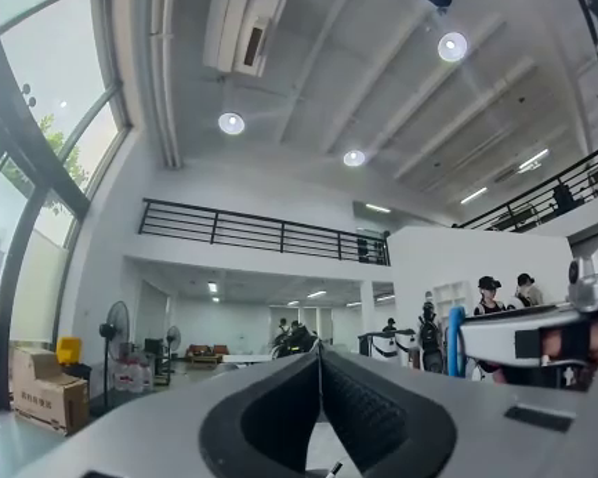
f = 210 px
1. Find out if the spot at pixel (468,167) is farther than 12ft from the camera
Yes.
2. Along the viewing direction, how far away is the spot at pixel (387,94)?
Around 13.5ft.
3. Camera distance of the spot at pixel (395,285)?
Around 16.0ft.
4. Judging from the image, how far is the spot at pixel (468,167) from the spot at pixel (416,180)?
Around 6.2ft.
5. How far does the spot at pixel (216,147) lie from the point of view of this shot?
Around 16.2ft.
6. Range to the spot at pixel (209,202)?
Around 14.4ft.
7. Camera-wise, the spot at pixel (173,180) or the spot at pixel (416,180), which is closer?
The spot at pixel (173,180).
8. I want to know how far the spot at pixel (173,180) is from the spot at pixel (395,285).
Around 19.3ft.
